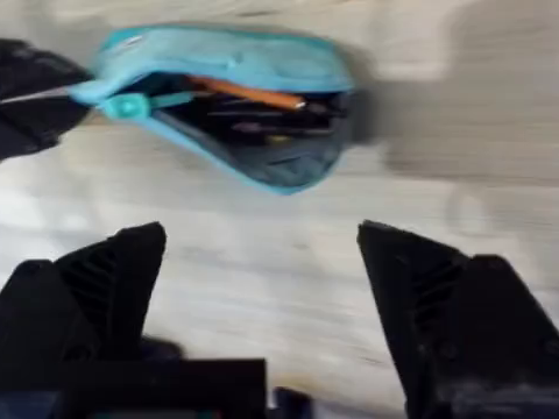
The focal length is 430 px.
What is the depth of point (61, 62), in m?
0.33
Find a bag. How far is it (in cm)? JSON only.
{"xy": [234, 121], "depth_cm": 33.8}
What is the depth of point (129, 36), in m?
0.36
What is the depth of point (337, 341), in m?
0.44
